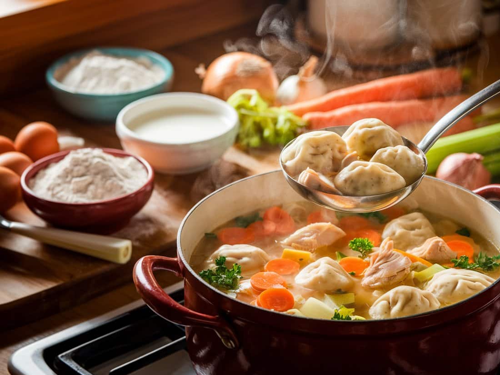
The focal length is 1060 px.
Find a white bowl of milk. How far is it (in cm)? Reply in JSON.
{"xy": [177, 130], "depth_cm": 114.4}
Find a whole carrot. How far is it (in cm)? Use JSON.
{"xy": [386, 90], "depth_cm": 125.3}
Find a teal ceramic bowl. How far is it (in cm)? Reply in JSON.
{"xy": [104, 100], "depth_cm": 118.8}
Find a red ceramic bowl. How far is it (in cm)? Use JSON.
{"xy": [87, 211], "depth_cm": 97.6}
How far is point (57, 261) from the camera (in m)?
0.97
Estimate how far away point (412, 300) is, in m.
0.78
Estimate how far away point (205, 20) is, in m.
1.43
